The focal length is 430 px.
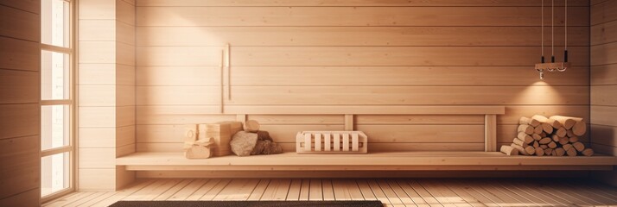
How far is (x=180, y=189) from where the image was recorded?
417 cm

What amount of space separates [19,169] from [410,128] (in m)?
3.47

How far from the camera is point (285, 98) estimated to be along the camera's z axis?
14.9ft

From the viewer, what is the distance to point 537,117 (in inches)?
171

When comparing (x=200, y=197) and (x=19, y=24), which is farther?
(x=200, y=197)

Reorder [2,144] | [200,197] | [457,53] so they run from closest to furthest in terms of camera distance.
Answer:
[2,144] → [200,197] → [457,53]

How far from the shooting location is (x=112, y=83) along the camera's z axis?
4.12 metres

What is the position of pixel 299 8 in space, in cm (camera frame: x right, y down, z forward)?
(-10, -101, 454)

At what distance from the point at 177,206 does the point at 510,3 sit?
385 cm

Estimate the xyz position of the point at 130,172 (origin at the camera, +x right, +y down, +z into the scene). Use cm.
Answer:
(-184, 71, 446)

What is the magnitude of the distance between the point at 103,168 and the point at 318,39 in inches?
97.4

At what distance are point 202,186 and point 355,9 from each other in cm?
241

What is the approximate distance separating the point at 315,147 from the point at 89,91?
2.22 metres

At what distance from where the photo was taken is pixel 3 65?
2963mm

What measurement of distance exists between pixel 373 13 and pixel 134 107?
271 centimetres

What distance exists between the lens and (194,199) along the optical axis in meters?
3.75

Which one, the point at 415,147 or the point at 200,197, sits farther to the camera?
the point at 415,147

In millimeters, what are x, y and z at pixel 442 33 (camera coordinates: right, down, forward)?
(1414, -741, 4535)

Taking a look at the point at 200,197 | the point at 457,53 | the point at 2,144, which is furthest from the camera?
the point at 457,53

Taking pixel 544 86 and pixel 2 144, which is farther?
pixel 544 86

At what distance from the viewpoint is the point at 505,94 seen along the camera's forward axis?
4535mm

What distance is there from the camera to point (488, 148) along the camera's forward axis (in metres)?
4.51

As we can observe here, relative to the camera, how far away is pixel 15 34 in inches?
120
